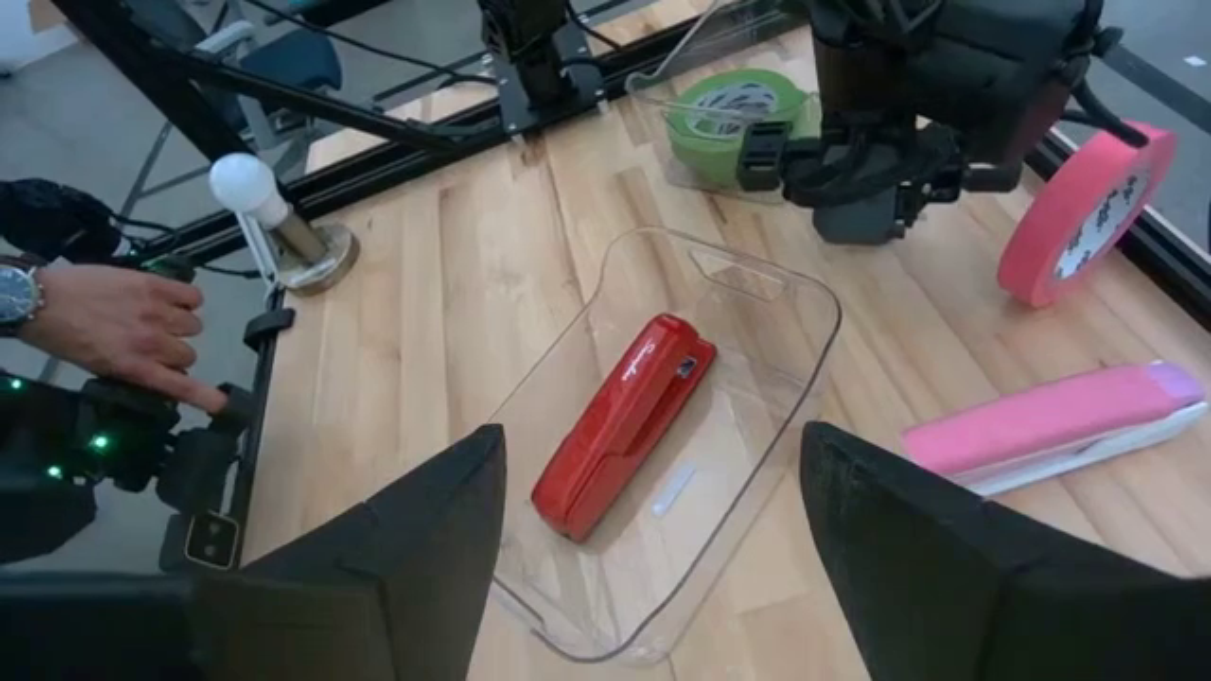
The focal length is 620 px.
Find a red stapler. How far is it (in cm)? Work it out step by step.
Location: (653, 379)
Edge pixels: (550, 526), (690, 326)
Span in the image = √((690 - 550)² + (526 - 326)²) = 244 px
Actual span ≈ 16.9 cm
Depth = focal length · actual span / span in the image = 620 · 16.9 / 244 = 42.9 cm
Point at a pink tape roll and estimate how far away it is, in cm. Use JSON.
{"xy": [1090, 201], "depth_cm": 34.7}
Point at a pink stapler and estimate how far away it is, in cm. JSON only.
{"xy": [1100, 415], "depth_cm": 32.3}
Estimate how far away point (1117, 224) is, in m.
0.410
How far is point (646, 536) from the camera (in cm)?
42.1
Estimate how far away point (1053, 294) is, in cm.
40.9
